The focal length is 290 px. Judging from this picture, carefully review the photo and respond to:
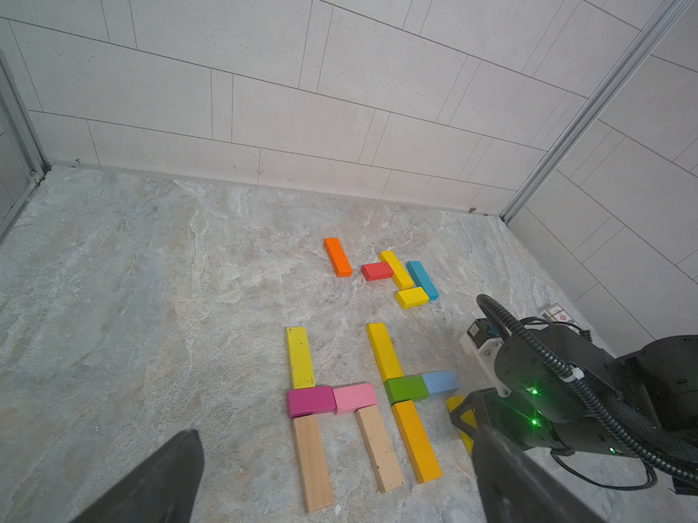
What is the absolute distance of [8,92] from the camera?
441 millimetres

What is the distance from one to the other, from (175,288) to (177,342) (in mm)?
84

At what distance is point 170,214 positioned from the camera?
1.661ft

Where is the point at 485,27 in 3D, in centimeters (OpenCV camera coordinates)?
(25.6, -41.1, 57.7)

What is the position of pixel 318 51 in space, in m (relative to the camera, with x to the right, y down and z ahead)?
(-0.055, -0.345, 0.527)

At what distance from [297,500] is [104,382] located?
0.24 m

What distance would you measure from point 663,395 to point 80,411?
1.749ft

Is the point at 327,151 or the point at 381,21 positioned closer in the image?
the point at 381,21

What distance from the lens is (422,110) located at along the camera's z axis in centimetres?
65.3

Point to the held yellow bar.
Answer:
[456, 402]

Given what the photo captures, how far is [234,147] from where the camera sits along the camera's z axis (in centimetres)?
59.7

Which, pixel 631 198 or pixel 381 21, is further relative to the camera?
pixel 631 198

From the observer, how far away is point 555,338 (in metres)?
0.26

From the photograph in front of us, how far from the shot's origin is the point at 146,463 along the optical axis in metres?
0.07

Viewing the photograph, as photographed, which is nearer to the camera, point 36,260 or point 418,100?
point 36,260

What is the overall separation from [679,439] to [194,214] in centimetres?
63.6

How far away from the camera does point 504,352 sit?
0.977ft

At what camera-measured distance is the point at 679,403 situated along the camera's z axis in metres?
0.22
